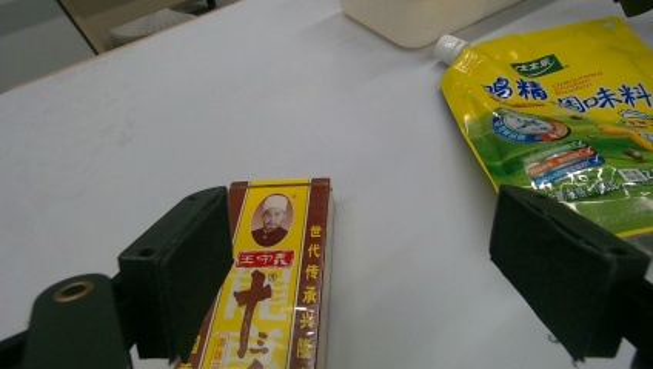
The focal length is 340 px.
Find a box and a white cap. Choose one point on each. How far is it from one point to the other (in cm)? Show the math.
Box: pixel (264, 328), depth ≈ 14.0 cm
White cap: pixel (450, 45), depth ≈ 26.3 cm
Offset across the image ≈ 21.1 cm
Depth offset = 26.3 − 14.0 = 12.3 cm
Straight-line distance = √(offset across the image² + depth offset²) = √(21.1² + 12.3²) = 24.4 cm
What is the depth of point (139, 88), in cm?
32.4
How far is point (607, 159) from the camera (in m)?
0.163
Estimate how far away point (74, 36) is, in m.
1.122
